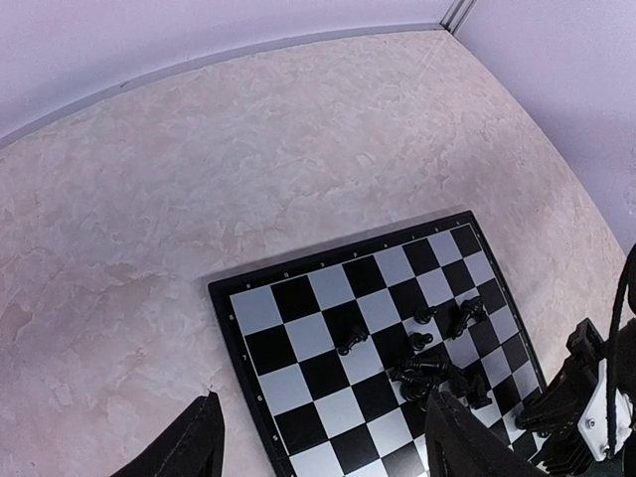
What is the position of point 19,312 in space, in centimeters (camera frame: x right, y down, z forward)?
(-25.2, 6.2, 21.5)

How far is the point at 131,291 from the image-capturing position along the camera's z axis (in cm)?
25.3

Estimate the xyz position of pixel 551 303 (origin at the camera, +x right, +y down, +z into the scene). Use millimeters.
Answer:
(286, 79, 364)

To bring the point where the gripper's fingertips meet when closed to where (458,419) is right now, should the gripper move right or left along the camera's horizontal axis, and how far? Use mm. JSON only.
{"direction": "right", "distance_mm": 33}

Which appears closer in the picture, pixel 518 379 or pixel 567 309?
pixel 518 379

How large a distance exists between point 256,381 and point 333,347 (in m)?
0.064

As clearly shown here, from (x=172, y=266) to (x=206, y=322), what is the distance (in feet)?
0.178

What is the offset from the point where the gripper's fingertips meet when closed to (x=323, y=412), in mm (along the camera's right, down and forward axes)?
(2, 78, 146)

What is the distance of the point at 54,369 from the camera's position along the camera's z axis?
0.209 m

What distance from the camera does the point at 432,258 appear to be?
1.053 ft

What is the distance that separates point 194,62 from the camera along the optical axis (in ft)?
1.278

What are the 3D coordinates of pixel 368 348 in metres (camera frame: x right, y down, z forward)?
(0.039, 0.087, 0.269)

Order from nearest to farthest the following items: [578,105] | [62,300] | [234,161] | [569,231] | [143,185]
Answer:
1. [62,300]
2. [143,185]
3. [234,161]
4. [569,231]
5. [578,105]

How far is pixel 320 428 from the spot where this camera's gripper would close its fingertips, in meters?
0.166

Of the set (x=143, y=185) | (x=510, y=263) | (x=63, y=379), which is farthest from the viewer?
(x=510, y=263)

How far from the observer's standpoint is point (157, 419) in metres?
0.219

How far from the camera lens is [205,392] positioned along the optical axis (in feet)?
0.783

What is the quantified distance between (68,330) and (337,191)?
10.88 inches

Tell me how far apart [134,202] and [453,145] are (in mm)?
378

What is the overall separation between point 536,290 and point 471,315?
0.139 meters

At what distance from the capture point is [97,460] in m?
0.191

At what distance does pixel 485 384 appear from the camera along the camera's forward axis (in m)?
0.281

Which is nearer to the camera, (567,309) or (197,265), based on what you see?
(197,265)

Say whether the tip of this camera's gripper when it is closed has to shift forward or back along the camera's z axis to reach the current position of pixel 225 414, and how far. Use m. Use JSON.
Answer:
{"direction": "forward", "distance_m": 0.141}

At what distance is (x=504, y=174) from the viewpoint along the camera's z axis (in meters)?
0.434

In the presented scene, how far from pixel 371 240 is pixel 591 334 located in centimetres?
21.8
